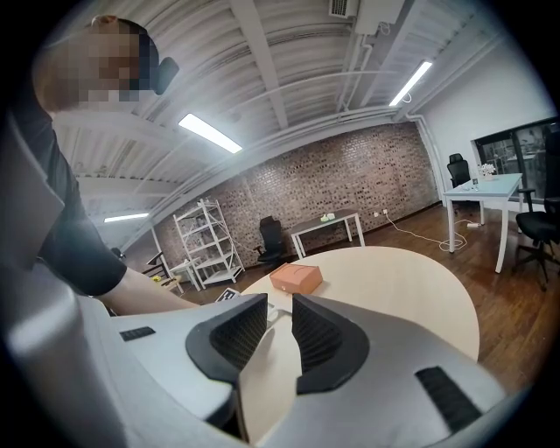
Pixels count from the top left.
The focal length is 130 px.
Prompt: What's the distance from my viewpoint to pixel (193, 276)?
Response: 314cm

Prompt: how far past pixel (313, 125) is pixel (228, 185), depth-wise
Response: 81cm

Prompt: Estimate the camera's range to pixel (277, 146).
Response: 268cm

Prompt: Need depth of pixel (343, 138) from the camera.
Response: 249cm

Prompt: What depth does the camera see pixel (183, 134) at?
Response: 162cm

